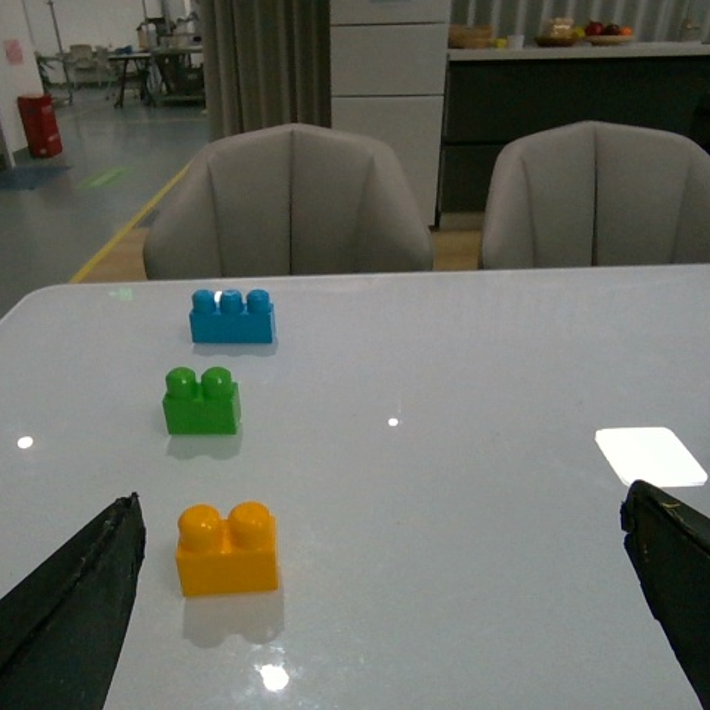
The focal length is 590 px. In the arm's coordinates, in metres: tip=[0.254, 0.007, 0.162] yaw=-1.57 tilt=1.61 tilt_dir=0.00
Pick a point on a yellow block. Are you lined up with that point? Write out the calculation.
Yellow block: at (227, 549)
Where the gripper would land if it went straight down: below the picture
Gap right in the picture ≈ -0.058 m
Gap up in the picture ≈ 0.196 m
Picture right, in the arm's axes = (cos(yaw), sin(yaw)) = (cos(-1.57), sin(-1.57)) = (0.001, -1.000)
Picture up, in the arm's axes = (-sin(yaw), cos(yaw)) = (1.000, 0.001)
Move = gap right × picture right + gap up × picture up = -0.058 × (0.001, -1.000) + 0.196 × (1.000, 0.001) = (0.196, 0.058) m
New position = tip + move = (0.254, 0.007) + (0.196, 0.058) = (0.450, 0.065) m
Distance to move = √(0.196² + 0.058²) = 0.204 m
Lined up (within 0.02 m)? 0.204 ≥ 0.02, so no
